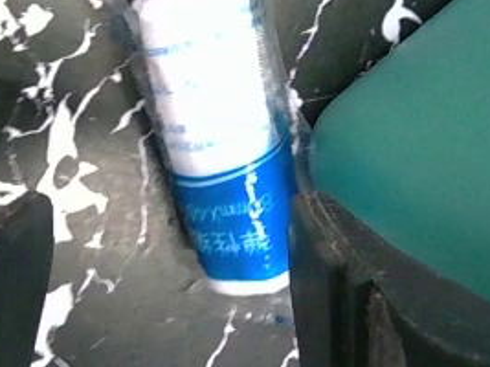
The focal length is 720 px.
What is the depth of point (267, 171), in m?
0.179
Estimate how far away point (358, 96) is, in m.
0.198
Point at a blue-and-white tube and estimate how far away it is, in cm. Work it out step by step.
Position in the image: (217, 145)
Edge pixels: (155, 128), (287, 97)
Size in pixels = sqrt((287 - 155)^2 + (128 - 97)^2) = 136 px
True size: about 3.5 cm
Distance = focal length * true size / size in pixels = 720 * 3.5 / 136 = 18.5 cm
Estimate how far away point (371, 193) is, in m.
0.179
